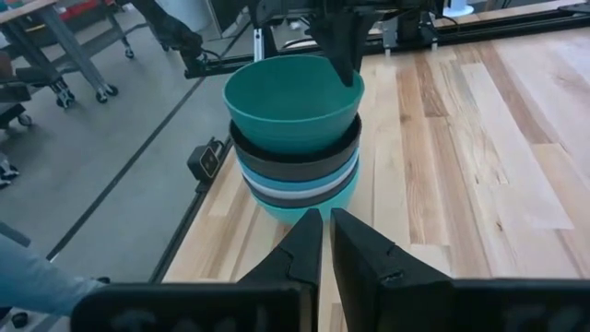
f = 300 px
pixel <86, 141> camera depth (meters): 2.6
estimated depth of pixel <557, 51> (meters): 0.6
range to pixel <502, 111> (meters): 0.5
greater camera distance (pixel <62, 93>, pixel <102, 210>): pixel <62, 93>
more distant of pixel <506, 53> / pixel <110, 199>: pixel <110, 199>
